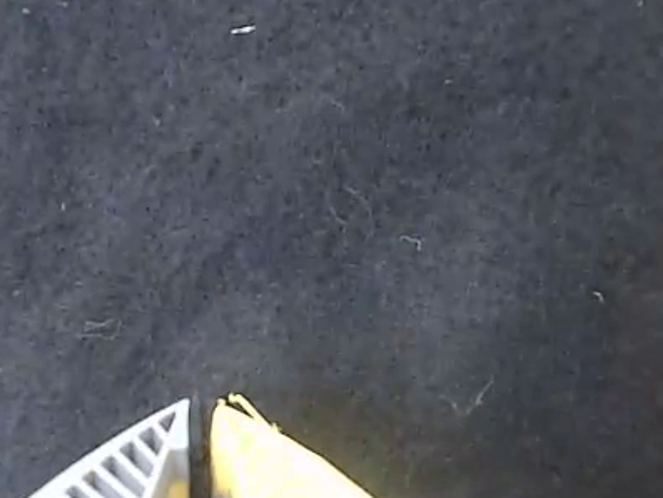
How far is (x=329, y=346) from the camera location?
0.461 feet

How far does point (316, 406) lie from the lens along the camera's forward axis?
0.452 ft

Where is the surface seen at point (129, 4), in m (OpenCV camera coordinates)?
(-0.040, -0.049, 0.150)

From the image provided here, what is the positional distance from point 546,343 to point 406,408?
2.8 cm

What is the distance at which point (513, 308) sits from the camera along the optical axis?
0.474ft

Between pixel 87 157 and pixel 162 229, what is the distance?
0.02 metres

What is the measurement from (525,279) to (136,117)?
0.262 feet

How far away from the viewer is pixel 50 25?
0.15 meters

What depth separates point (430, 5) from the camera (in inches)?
6.06

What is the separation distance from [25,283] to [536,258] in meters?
0.10

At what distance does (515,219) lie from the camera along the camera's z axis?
0.15 m

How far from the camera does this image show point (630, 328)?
14.4 centimetres

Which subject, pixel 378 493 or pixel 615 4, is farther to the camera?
pixel 615 4

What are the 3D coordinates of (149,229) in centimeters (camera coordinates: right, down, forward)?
(-3.5, -0.4, 14.2)

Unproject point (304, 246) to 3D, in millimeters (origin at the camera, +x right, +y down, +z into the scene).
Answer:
(-5, 0, 144)

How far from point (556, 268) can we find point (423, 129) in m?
0.04

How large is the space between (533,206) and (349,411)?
0.05 meters

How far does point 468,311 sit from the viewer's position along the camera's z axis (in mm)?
144

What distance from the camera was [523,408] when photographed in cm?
14.1
